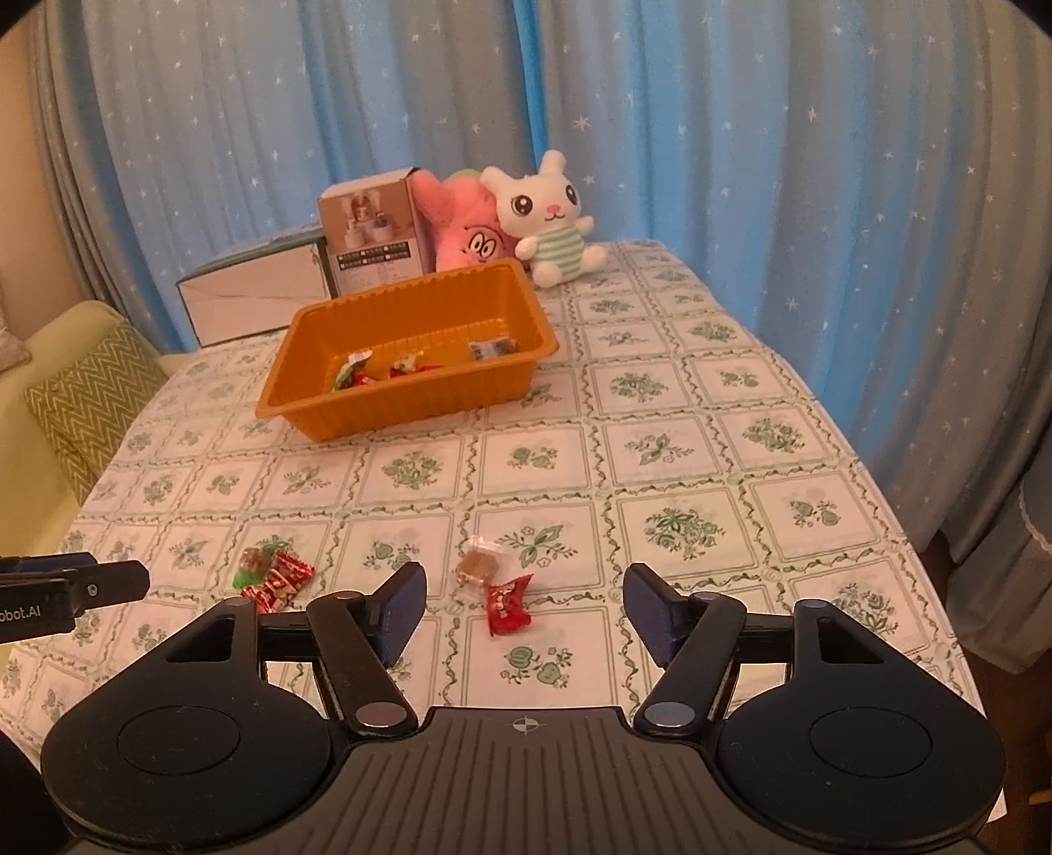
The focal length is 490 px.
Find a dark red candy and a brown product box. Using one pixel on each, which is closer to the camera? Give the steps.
Dark red candy: pixel (505, 613), depth ≈ 27.5 cm
Brown product box: pixel (378, 239), depth ≈ 62.5 cm
Compare the depths: 27.5 < 62.5
Closer: dark red candy
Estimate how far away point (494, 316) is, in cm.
56.9
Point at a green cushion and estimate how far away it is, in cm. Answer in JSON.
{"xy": [118, 390], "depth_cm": 99.2}
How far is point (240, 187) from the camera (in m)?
0.884
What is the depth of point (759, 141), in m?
0.658
